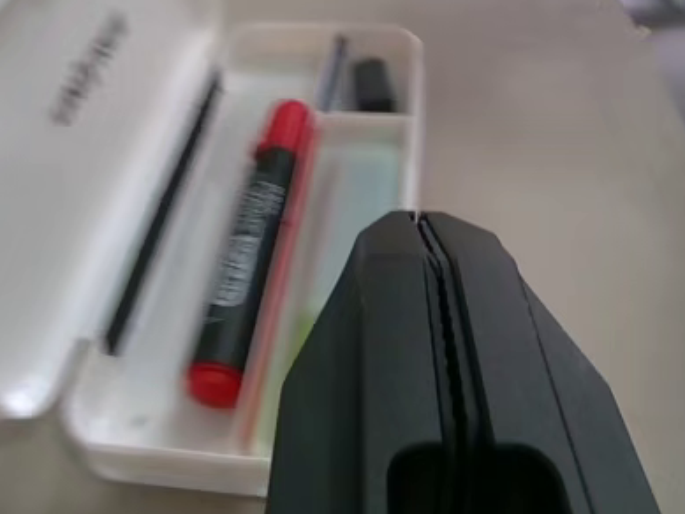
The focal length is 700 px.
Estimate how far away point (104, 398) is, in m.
0.18
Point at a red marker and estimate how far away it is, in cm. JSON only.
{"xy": [215, 372], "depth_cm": 18.4}
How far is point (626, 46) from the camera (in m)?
0.32
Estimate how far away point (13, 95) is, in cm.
15.3
